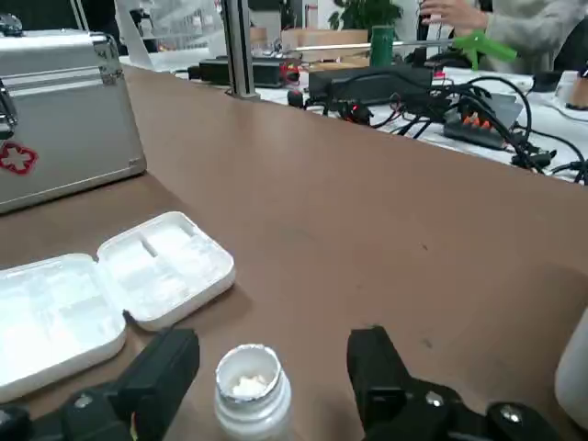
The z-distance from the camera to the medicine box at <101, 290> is 24 centimetres.
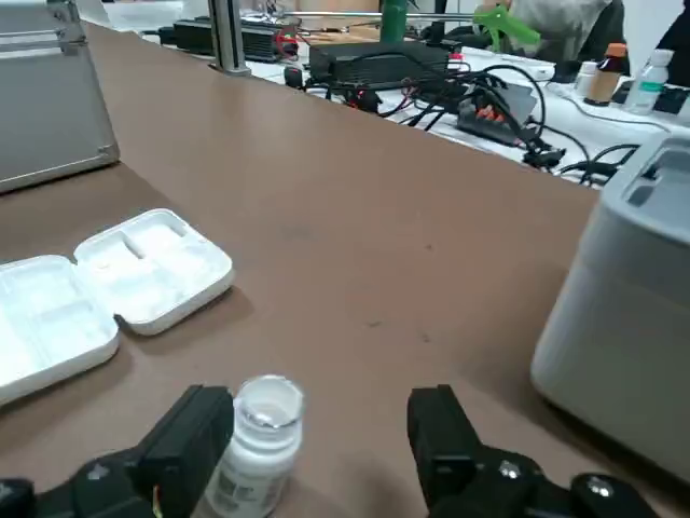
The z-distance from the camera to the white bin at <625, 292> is 17 centimetres.
